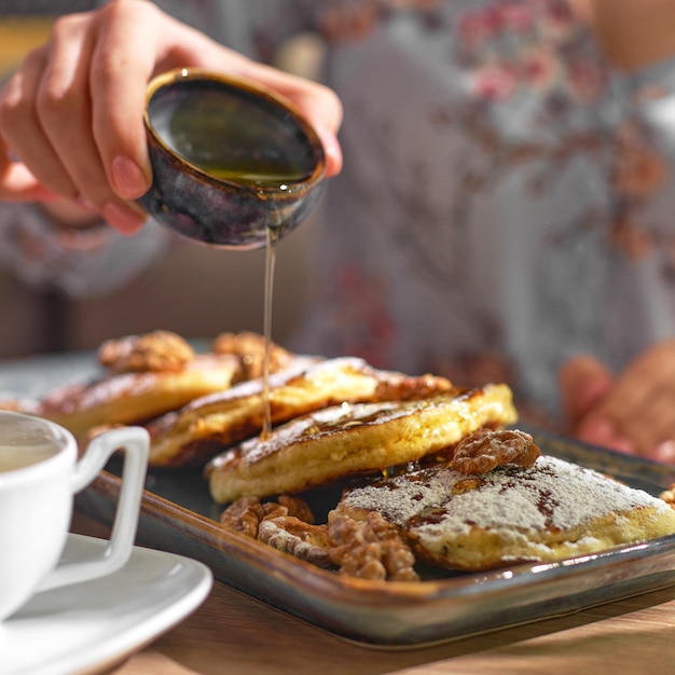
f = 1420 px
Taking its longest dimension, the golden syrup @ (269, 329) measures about 6.8 cm.
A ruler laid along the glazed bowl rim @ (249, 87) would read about 6.5 cm.
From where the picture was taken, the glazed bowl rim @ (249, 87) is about 47.7 cm away.
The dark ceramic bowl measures 6.6 cm across.
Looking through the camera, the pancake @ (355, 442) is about 40.4 cm away.
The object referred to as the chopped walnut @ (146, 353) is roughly 3.5 cm long.
